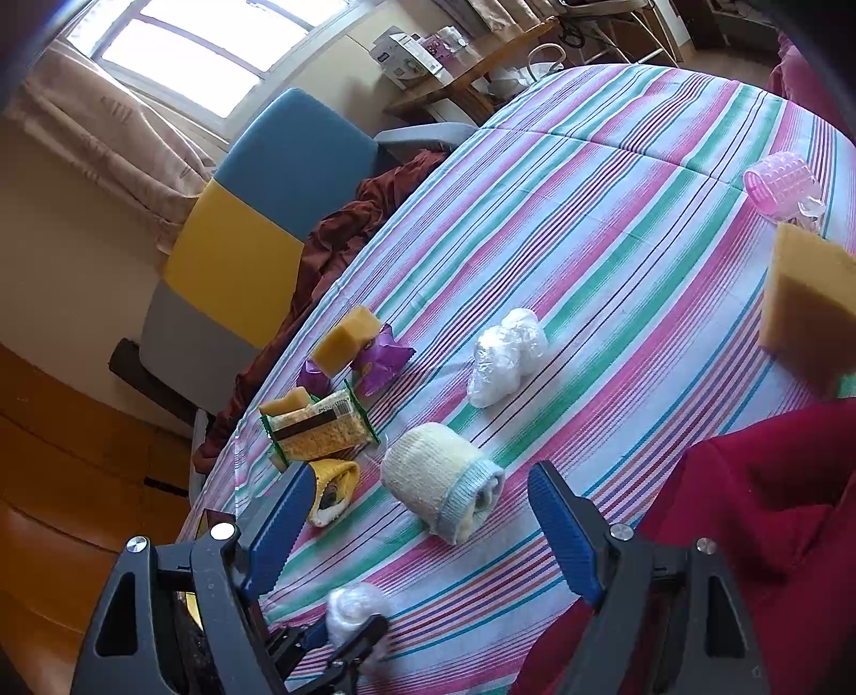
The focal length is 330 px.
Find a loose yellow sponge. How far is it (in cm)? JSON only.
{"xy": [345, 340], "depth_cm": 29.3}
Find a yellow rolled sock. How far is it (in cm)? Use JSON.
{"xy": [335, 489], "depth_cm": 26.6}
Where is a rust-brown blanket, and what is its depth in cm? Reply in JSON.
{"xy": [343, 236], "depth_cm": 61.1}
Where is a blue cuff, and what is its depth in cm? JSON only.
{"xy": [464, 502], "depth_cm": 16.1}
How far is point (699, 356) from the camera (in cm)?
13.2
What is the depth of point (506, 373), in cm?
18.6
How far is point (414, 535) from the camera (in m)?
0.214
